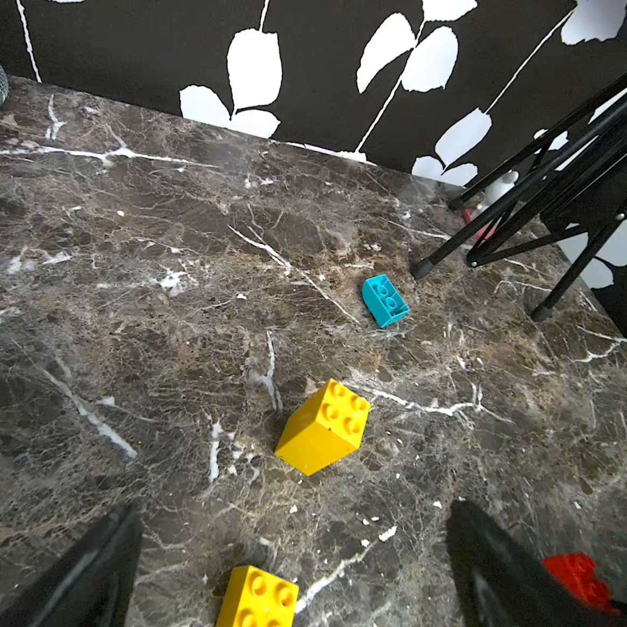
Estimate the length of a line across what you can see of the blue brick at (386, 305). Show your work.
Real size ≈ 5.3 cm
Edges: (370, 278), (396, 321)
Apparent size = √((396 − 370)² + (321 − 278)²) = 50 px
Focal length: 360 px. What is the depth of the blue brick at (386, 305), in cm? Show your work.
Distance = focal length × real size / apparent size = 360 × 5.3 / 50 = 38.2 cm
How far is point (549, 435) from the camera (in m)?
0.405
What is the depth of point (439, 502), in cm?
30.9
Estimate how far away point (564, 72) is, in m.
0.539
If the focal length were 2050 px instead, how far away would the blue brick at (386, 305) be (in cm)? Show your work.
Distance = focal length × real size / apparent size = 2050 × 5.3 / 50 = 217.3 cm
